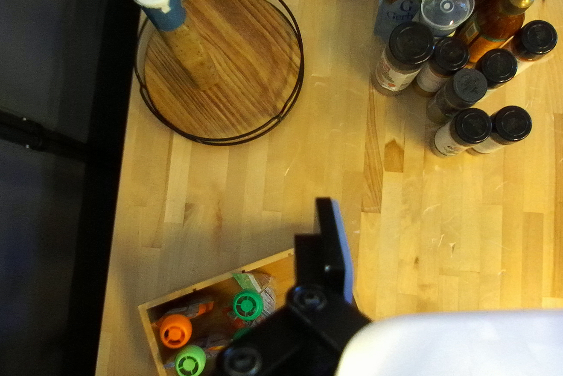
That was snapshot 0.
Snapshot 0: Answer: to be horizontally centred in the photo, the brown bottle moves left.
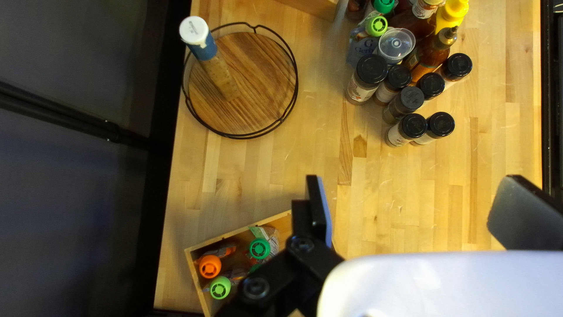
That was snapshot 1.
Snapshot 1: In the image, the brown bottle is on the right.
